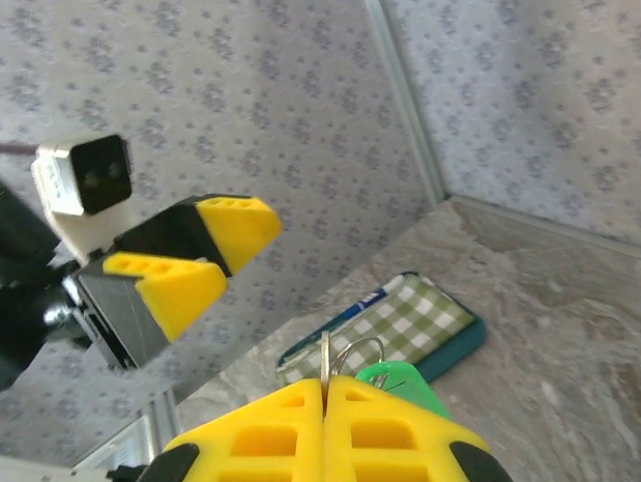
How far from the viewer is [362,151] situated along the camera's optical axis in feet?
2.773

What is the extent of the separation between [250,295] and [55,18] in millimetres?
547

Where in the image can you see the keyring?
[350, 358]

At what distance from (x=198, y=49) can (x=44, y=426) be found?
71.0 cm

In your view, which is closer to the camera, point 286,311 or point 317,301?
point 317,301

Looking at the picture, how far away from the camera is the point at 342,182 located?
84.4cm

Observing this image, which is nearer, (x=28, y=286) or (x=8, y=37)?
(x=28, y=286)

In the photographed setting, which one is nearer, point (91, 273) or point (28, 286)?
point (91, 273)

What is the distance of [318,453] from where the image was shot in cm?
6.0

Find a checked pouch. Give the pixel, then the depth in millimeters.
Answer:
(400,316), 678 millimeters

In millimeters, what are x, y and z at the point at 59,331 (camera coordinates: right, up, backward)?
(-182, -63, -278)

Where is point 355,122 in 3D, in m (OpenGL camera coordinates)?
(0.071, 0.238, -0.817)

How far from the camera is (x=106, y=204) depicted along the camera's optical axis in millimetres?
240

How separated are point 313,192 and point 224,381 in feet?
1.321

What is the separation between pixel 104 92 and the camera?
607 mm

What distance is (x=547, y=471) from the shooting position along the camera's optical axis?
0.424 m

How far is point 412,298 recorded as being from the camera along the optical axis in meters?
0.696

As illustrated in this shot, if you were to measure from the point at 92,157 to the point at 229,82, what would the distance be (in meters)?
0.512

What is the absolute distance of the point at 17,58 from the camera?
0.550 metres
